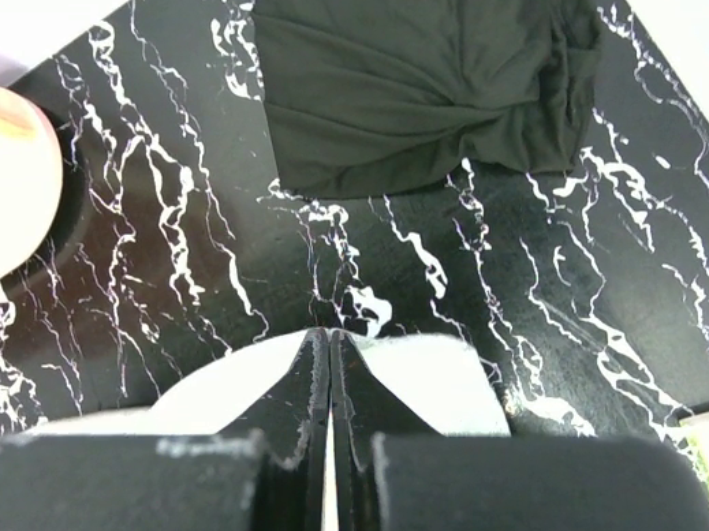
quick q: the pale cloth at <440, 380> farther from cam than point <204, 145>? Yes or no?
No.
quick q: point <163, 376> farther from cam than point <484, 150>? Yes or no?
Yes.
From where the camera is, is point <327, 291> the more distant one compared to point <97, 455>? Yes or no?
Yes.
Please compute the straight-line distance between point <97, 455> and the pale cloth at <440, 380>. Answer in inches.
13.8
